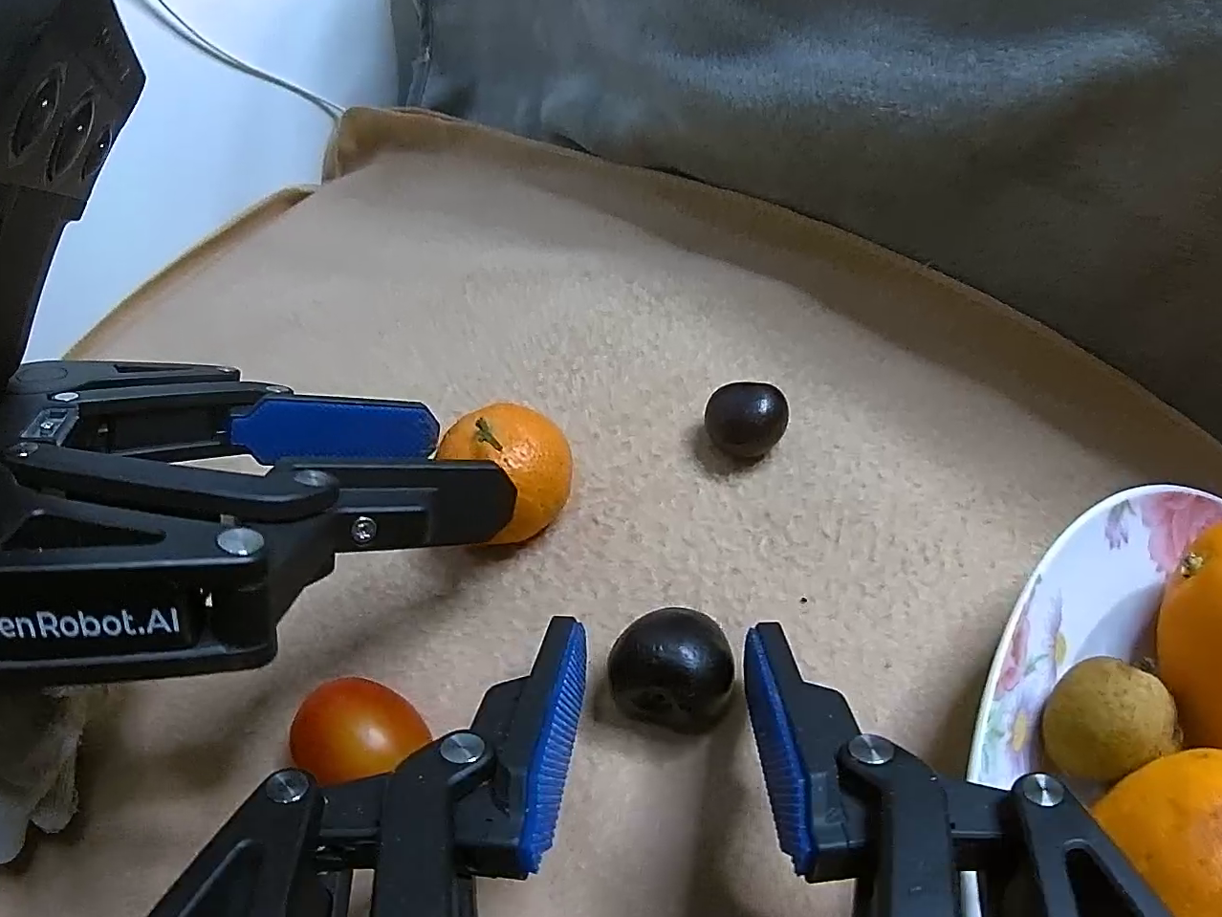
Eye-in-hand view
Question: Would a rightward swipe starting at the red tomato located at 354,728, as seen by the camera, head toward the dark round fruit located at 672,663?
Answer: yes

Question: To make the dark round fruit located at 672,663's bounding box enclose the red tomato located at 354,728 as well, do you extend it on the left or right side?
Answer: left

